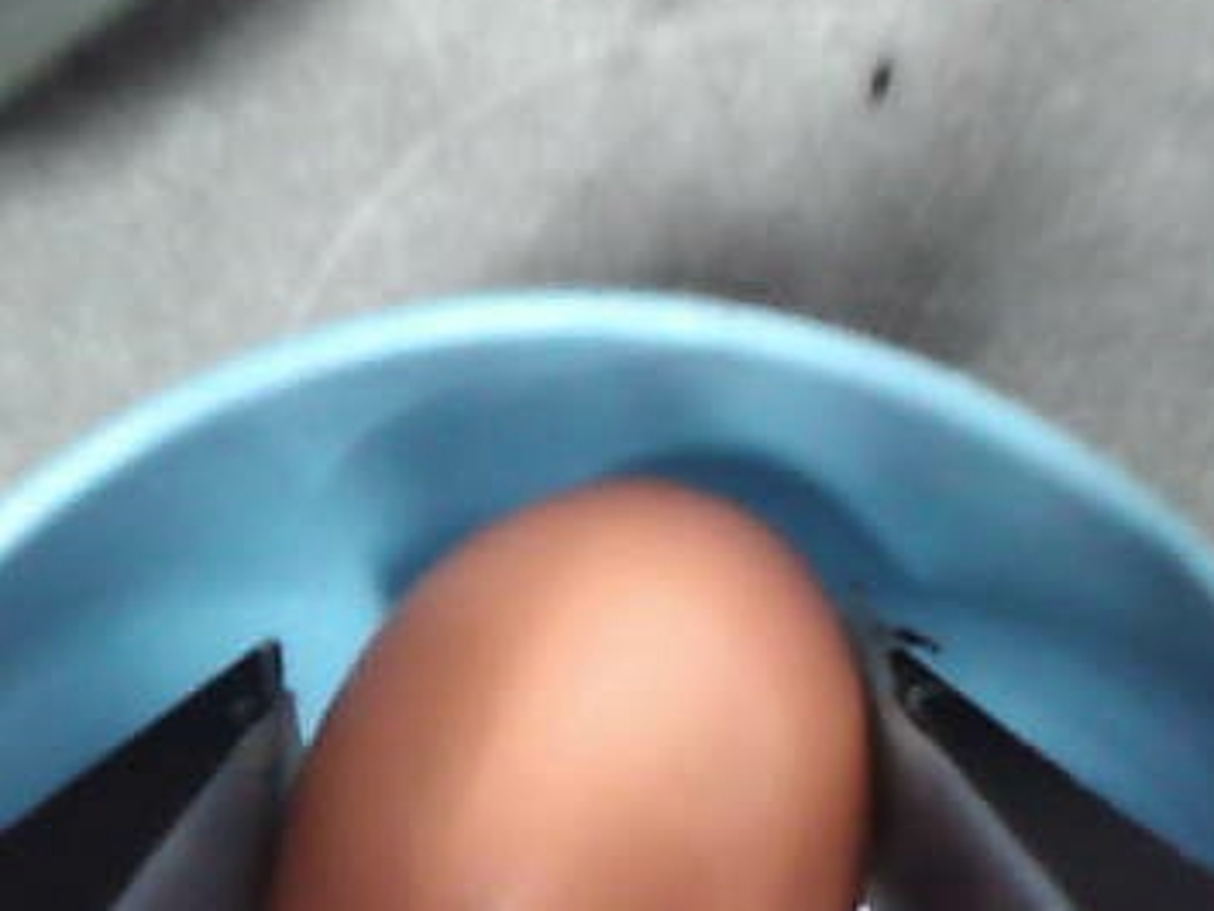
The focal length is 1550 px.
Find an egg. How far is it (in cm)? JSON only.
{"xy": [572, 843], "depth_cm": 10.0}
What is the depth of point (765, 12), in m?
0.17
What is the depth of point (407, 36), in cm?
16.7
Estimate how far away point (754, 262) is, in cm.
16.3
